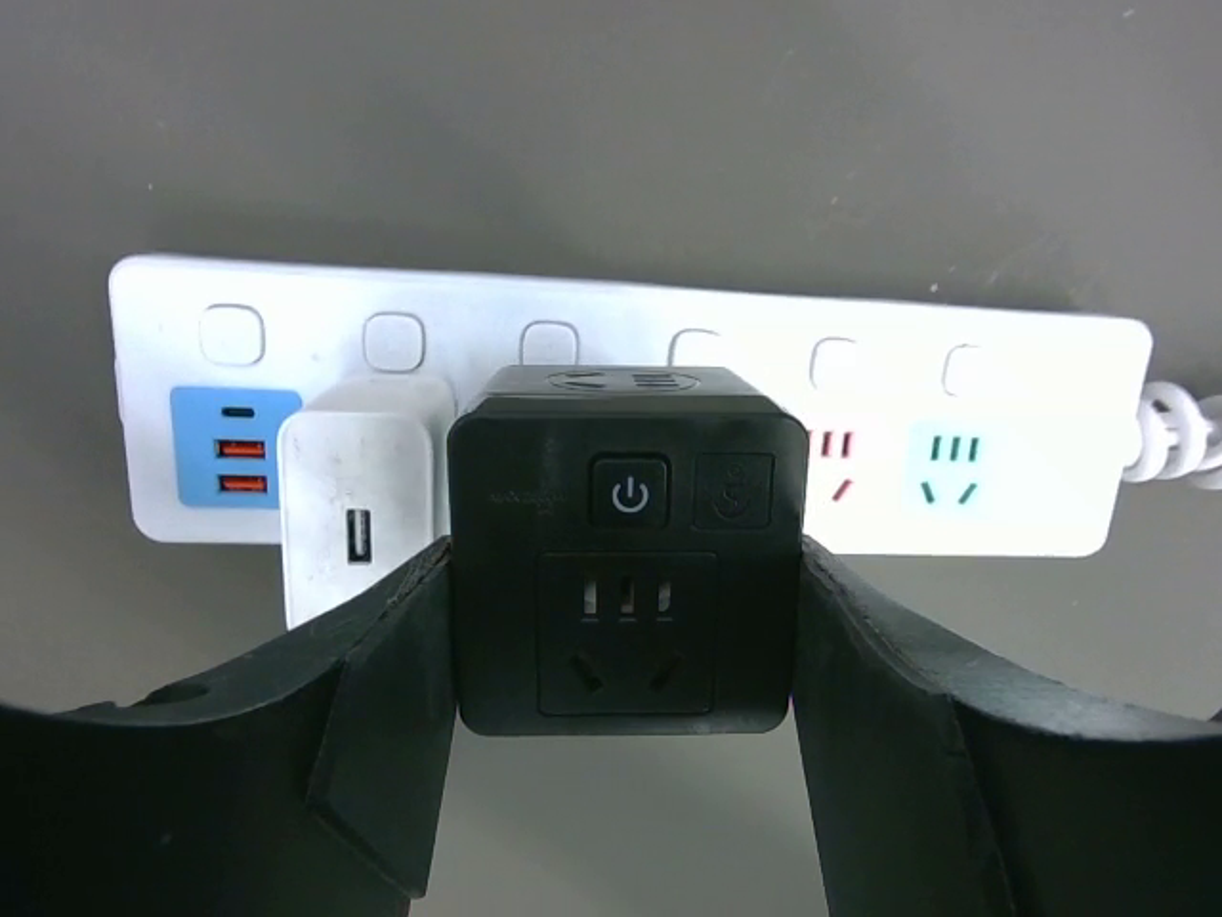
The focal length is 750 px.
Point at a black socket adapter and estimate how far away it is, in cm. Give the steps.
Location: (625, 501)
Edge pixels: (453, 551), (799, 551)
Apparent size = 799 - 453 = 346 px
Physical size ≈ 5.7 cm
Depth = focal length · physical size / apparent size = 750 · 5.7 / 346 = 12.4 cm
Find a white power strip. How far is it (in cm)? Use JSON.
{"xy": [969, 428], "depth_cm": 22.8}
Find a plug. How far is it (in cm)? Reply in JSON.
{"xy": [363, 457], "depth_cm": 15.5}
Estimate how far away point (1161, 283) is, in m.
0.255
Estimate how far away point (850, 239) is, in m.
0.238
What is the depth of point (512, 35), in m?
0.212
